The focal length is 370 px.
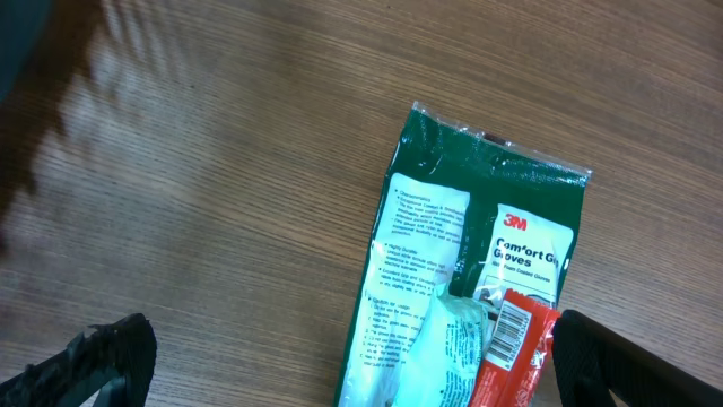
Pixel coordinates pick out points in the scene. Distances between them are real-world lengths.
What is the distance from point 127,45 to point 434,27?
7.88 inches

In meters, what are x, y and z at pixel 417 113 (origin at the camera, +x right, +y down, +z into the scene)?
(0.036, -0.060, 0.242)

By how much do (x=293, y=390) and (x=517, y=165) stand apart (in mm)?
201

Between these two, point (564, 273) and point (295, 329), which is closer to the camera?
point (295, 329)

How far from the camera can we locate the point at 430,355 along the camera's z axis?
0.191 metres

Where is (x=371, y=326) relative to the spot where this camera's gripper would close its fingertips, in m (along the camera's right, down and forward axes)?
(0.005, 0.036, 0.115)

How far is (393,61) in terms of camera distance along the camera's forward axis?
250 mm

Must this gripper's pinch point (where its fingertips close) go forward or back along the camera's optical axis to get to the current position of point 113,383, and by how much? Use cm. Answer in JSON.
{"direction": "back", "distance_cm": 2.2}

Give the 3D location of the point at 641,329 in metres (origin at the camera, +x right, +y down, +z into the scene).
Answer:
(0.198, 0.089, 0.258)

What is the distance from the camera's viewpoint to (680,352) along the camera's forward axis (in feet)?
0.858

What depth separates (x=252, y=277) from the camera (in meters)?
0.220

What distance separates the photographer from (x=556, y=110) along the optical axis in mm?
265

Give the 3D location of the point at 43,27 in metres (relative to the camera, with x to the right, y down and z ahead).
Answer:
(-0.191, -0.105, 0.216)

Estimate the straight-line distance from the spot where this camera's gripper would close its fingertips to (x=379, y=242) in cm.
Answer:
12.5

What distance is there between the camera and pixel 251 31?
0.775 ft

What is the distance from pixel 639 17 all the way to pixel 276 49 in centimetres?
28.2

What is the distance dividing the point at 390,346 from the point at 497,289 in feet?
0.251

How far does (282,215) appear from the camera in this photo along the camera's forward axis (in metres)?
0.227

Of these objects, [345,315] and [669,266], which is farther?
[669,266]

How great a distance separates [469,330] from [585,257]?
12.7 centimetres

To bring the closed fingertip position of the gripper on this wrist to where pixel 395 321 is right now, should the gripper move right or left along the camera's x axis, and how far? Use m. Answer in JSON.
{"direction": "right", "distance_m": 0.020}

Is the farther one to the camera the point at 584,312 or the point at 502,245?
the point at 584,312

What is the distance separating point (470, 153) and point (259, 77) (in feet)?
0.475

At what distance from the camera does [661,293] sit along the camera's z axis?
0.865 feet

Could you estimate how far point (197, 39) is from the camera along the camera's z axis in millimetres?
230
